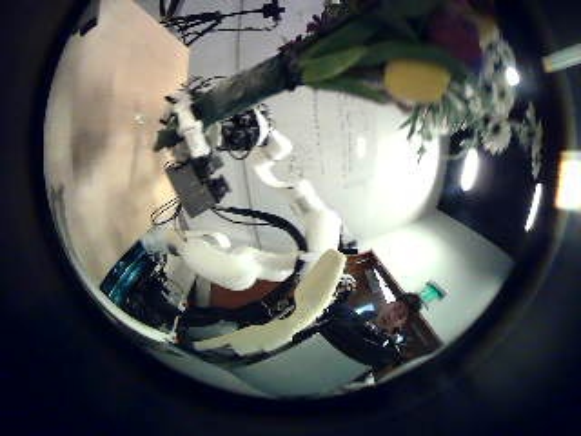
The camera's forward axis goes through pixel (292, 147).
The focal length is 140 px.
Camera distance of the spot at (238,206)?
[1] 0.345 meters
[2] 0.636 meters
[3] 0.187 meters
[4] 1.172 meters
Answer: 4
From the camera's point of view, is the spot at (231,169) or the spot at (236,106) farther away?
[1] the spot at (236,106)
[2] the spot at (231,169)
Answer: 2
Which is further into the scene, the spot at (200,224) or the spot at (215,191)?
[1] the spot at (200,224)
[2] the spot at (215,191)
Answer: 1
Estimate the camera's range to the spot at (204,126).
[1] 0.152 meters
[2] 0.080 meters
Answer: 1
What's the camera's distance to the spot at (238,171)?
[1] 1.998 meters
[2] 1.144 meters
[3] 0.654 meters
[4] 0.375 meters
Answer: 2
